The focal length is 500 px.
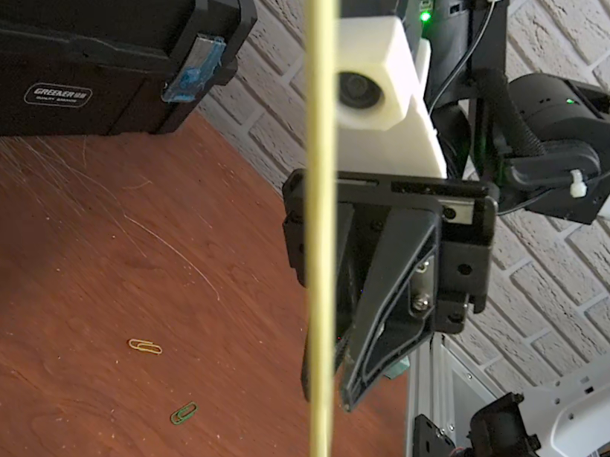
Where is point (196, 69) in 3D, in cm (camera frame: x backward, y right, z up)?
(-49.5, -10.3, 13.9)

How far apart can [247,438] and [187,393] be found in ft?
0.203

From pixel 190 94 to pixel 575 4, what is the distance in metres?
0.434

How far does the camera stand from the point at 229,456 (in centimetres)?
38.6

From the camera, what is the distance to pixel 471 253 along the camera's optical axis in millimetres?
222

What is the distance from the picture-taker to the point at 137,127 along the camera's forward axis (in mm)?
538

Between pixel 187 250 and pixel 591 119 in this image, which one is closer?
pixel 591 119

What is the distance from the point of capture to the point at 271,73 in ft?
2.235

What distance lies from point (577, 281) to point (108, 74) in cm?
64.3

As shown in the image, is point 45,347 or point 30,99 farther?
point 30,99

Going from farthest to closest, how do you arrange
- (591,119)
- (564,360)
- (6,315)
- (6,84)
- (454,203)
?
(564,360)
(6,84)
(6,315)
(591,119)
(454,203)

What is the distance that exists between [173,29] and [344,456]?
0.398 metres

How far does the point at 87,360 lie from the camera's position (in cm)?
35.6

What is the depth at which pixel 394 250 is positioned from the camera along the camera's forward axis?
8.36 inches

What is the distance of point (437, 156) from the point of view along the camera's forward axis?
8.50 inches

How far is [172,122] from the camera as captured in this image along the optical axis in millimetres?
569

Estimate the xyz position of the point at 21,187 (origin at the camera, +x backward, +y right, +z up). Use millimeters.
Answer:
(-409, -224, 28)

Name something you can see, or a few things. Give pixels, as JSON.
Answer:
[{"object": "sheet", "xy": [321, 203]}]
